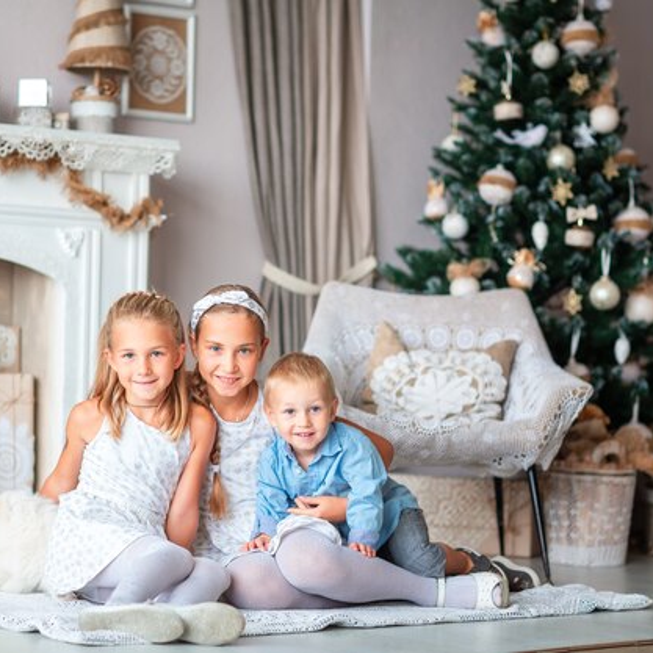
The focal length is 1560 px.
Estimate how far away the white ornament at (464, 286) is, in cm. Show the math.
Edges: (449, 288), (480, 284)
Real span: about 11.2 cm
Span in pixels = sqrt((480 - 449)^2 + (288 - 284)^2) = 31 px
Distance = focal length * real span / span in pixels = 1560 * 11.2 / 31 = 563.6 cm
